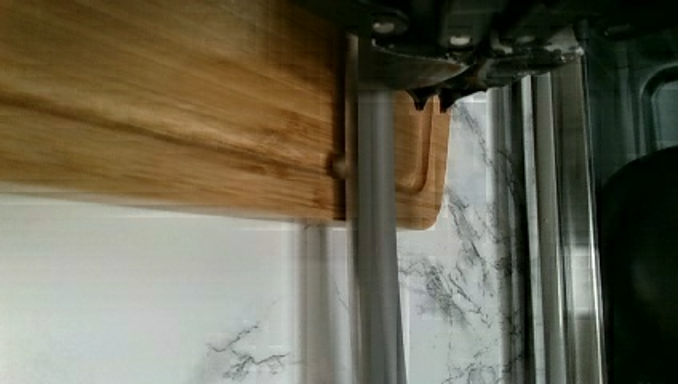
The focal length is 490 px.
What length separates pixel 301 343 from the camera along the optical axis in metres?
0.18

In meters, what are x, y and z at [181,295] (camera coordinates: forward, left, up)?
(0.142, 0.047, -0.031)

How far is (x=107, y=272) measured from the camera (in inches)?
4.98

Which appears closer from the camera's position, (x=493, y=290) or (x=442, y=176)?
(x=442, y=176)

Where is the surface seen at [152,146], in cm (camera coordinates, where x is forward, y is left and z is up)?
(11.8, 4.6, 1.0)

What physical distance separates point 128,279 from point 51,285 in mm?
18

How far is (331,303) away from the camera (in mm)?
190

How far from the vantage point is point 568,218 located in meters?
0.30

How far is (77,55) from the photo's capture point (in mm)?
106

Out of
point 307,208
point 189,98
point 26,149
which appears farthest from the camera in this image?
point 307,208

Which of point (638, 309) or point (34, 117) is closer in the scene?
point (34, 117)

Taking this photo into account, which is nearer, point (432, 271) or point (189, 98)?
point (189, 98)

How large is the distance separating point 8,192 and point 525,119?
29.3 cm

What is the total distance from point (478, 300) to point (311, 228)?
0.14 m

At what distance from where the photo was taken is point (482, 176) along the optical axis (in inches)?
11.90

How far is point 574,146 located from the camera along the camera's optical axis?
30.3 cm

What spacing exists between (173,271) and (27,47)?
2.68 inches

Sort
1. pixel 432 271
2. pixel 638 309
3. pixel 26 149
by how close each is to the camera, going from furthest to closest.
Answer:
pixel 638 309 → pixel 432 271 → pixel 26 149

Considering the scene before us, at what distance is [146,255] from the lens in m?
0.14

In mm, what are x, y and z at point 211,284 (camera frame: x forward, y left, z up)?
(150, 41, -29)

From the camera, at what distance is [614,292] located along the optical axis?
30.4 centimetres

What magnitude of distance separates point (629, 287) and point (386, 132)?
22.0 centimetres
